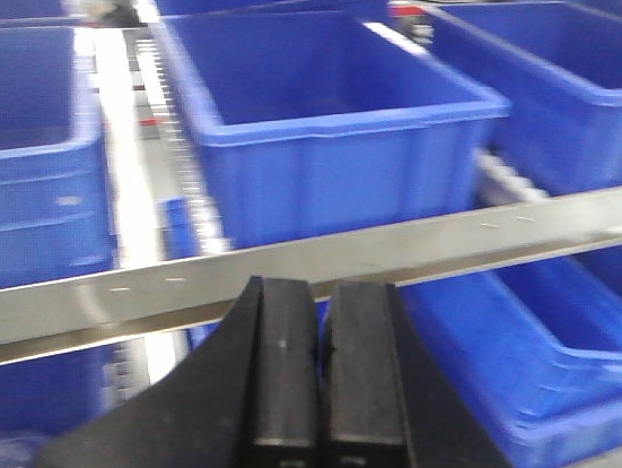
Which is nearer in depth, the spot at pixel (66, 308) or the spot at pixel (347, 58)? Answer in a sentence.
Of the spot at pixel (66, 308) and the spot at pixel (347, 58), the lower depth value goes to the spot at pixel (66, 308).
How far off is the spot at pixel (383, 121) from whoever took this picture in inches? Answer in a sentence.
In camera coordinates, the spot at pixel (383, 121) has a depth of 23.5 inches.
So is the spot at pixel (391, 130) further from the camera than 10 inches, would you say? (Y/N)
Y
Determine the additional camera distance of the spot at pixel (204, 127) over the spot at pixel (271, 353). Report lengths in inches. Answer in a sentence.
Behind the spot at pixel (271, 353), at a greater camera distance, sits the spot at pixel (204, 127), by 18.2 inches.
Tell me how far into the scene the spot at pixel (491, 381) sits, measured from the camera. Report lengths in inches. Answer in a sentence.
Measured from the camera, the spot at pixel (491, 381) is 41.0 inches away.
